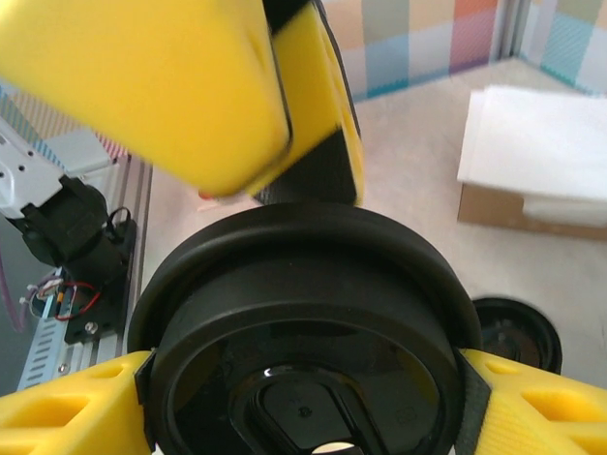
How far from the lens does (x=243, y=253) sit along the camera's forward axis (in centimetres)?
7.9

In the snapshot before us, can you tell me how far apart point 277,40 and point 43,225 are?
389 millimetres

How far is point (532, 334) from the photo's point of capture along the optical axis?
293 mm

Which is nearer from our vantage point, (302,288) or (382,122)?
(302,288)

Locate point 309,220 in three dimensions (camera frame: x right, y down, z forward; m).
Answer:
(0.001, -0.001, 0.076)

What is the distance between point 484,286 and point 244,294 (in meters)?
0.386

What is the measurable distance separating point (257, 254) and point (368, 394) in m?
0.039

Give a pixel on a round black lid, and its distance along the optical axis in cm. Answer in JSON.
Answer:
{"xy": [303, 277], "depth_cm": 7.1}

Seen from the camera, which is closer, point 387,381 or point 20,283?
point 387,381

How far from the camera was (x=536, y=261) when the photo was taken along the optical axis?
1.324 ft

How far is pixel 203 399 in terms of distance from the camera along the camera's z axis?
0.270 feet

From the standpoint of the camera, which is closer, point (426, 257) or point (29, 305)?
point (426, 257)

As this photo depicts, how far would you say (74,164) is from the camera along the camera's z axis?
71.8 centimetres

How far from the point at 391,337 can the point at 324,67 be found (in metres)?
0.069

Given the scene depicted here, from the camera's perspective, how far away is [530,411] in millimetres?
62

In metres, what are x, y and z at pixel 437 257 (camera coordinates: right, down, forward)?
(0.028, 0.007, 0.081)

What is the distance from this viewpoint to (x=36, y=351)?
44.3cm

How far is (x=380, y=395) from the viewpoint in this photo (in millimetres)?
82
